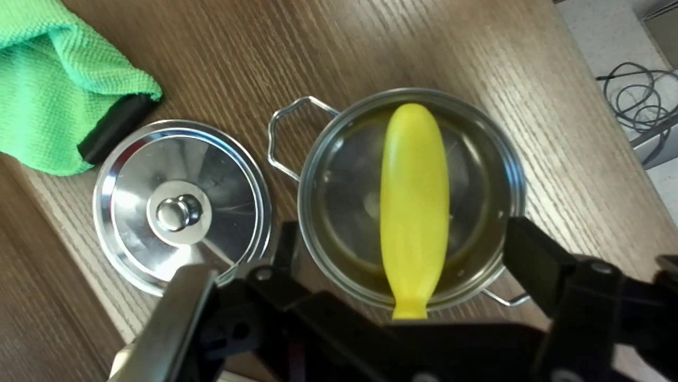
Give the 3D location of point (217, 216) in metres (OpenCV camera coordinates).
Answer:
(-0.068, 0.014, 0.217)

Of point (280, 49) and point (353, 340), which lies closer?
point (353, 340)

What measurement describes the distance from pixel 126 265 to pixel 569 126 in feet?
0.827

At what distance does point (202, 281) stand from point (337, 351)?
0.048 m

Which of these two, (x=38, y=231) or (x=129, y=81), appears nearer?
(x=129, y=81)

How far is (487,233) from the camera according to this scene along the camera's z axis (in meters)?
0.199

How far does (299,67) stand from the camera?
20.7cm

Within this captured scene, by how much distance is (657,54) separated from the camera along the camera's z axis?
2.914ft

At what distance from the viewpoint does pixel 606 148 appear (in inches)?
7.86

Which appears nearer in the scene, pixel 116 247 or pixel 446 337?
pixel 446 337

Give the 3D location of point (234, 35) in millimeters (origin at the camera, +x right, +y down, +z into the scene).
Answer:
(-56, -84, 208)

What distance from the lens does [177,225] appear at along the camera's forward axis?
21.5 centimetres

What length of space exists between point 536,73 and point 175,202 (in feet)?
0.665

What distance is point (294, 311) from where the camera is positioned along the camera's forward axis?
0.091 meters

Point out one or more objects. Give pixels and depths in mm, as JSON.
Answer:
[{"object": "lid", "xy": [227, 196], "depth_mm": 216}, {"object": "silver pot", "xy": [344, 222], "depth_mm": 205}, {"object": "brown table", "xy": [255, 48], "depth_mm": 208}, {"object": "yellow banana toy", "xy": [415, 201], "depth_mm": 171}]

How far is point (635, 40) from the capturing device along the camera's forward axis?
889mm

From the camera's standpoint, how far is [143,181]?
0.720ft

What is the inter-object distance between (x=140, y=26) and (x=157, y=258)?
12.9 cm
